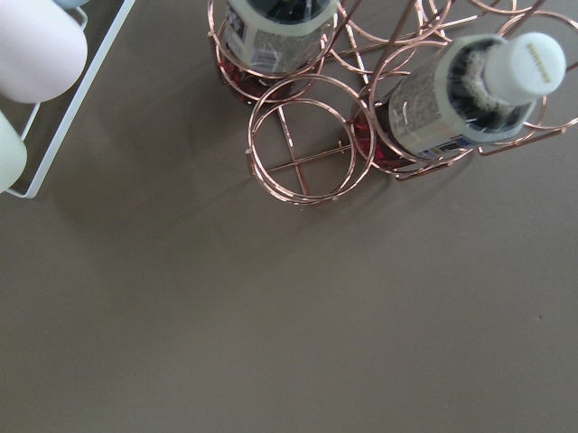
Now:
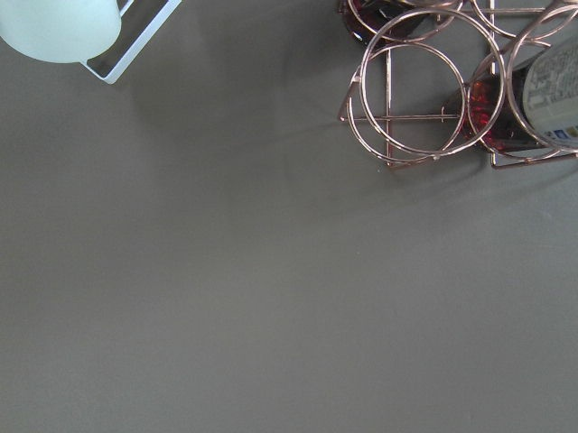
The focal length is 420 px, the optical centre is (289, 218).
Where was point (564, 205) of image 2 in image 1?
[467, 195]
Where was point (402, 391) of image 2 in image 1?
[380, 402]
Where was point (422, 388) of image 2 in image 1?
[396, 393]
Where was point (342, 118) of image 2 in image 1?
[256, 173]
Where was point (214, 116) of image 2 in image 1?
[138, 202]
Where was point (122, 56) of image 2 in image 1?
[36, 171]
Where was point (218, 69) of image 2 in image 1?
[130, 159]
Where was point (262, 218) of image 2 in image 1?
[208, 283]
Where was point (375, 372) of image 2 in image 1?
[351, 392]
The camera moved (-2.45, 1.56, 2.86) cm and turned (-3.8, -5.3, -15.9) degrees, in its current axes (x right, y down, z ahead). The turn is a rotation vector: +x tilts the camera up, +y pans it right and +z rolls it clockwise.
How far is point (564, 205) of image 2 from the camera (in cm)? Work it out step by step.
Same point in image 1: (467, 195)
Lens distortion: small
Corrected for the turn = (467, 195) rotated by (3.8, 5.3, 15.9) degrees = (518, 223)
Disparity in x = 518 − 564 = -46 px
Pixels from centre = 518 − 289 = 229 px
Depth = (focal length × move right − pixels from centre × move ahead) / disparity = (420 × (-2.45) − 229 × 2.86) / (-46) = (-1029 − 654.94) / (-46) = -1683.94 / (-46) = 36.6 cm
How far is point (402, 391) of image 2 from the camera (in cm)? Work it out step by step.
Same point in image 1: (380, 402)
Lens distortion: small
Corrected for the turn = (380, 402) rotated by (3.8, 5.3, 15.9) degrees = (368, 396)
Disparity in x = 368 − 402 = -34 px
Pixels from centre = 368 − 289 = 79 px
Depth = (focal length × move right − pixels from centre × move ahead) / disparity = (420 × (-2.45) − 79 × 2.86) / (-34) = (-1029 − 225.94) / (-34) = -1254.94 / (-34) = 36.9 cm
